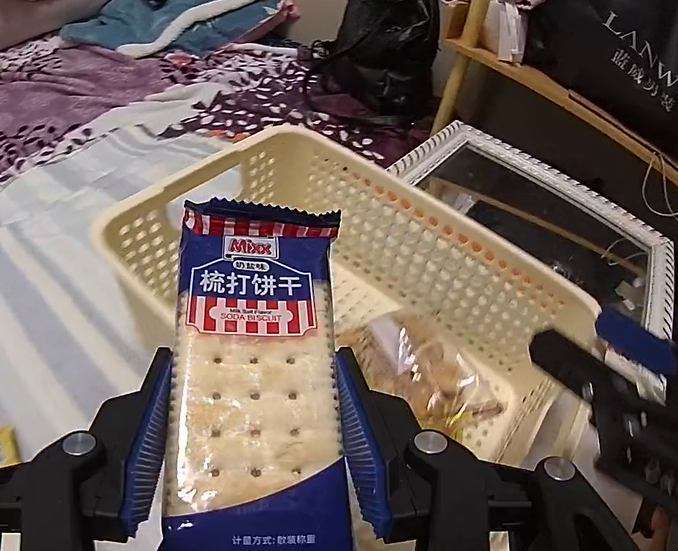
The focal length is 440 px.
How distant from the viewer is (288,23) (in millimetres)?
1080

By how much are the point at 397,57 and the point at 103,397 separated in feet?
2.472

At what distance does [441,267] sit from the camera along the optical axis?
1.050 ft

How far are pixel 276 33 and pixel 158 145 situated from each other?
0.682m

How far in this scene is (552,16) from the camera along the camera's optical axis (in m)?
0.564

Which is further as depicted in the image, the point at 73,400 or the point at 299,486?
the point at 73,400

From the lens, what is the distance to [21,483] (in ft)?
0.198

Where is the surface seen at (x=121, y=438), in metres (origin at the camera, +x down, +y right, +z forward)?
(0.033, -0.041, 0.076)

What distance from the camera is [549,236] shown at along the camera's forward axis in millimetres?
592

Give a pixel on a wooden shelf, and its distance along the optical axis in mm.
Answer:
(582,105), 583 mm

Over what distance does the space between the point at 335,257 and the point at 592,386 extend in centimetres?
26.6

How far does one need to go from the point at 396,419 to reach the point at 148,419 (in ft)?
0.173

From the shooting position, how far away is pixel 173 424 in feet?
0.316

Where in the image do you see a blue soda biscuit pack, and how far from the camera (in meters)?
[256,397], 0.106 meters

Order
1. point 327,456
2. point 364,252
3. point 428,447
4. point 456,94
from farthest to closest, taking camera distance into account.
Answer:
point 456,94 → point 364,252 → point 327,456 → point 428,447

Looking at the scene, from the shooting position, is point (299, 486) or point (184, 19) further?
point (184, 19)

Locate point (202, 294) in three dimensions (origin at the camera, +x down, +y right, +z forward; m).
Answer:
(0.006, -0.037, 0.117)

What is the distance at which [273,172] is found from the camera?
35.0cm

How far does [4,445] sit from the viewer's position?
208 millimetres

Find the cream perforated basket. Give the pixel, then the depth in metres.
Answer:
[465, 275], 0.312 metres
